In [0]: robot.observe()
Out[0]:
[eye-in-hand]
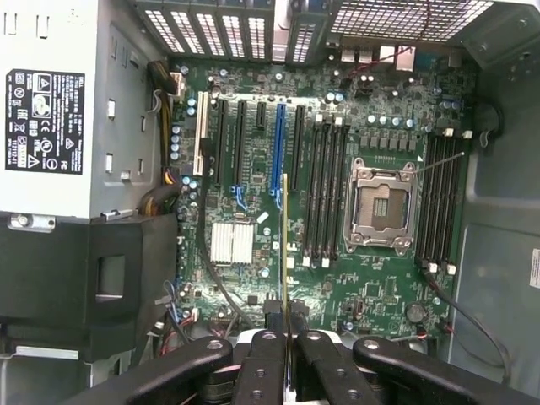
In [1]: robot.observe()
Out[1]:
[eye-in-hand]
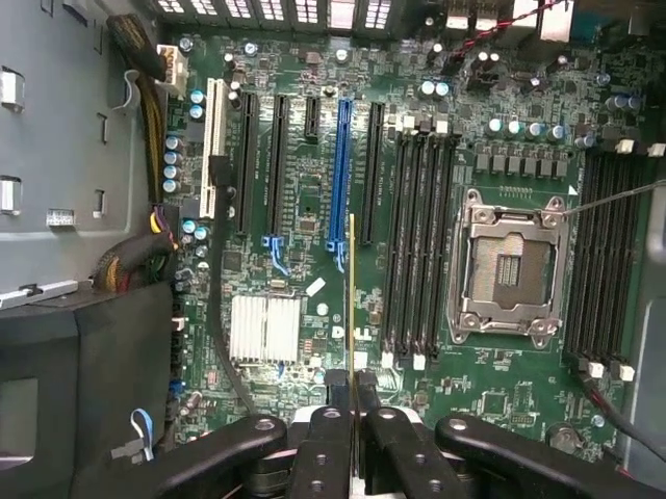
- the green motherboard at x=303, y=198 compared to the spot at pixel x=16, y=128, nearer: The spot at pixel x=16, y=128.
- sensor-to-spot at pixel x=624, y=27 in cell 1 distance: 245 mm.
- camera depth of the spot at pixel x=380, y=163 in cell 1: 264 mm.
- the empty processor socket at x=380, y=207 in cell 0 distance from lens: 361 mm.
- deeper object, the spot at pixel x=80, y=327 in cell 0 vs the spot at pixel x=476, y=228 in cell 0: The spot at pixel x=476, y=228 in cell 0.
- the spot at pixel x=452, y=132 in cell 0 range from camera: 340 mm.
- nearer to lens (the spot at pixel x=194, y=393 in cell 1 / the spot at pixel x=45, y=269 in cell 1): The spot at pixel x=45, y=269 in cell 1.
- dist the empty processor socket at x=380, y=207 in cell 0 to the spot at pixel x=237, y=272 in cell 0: 171 mm.
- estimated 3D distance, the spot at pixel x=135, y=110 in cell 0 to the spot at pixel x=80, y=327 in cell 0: 173 mm.
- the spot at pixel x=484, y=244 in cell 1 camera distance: 269 mm.
